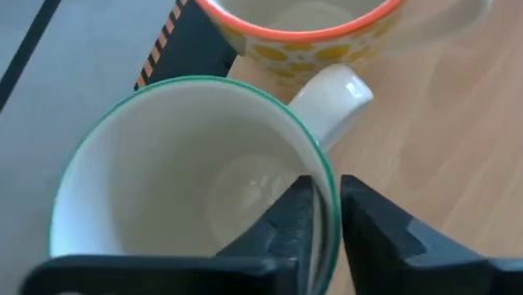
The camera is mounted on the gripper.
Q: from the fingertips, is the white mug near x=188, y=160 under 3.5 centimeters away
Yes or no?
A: No.
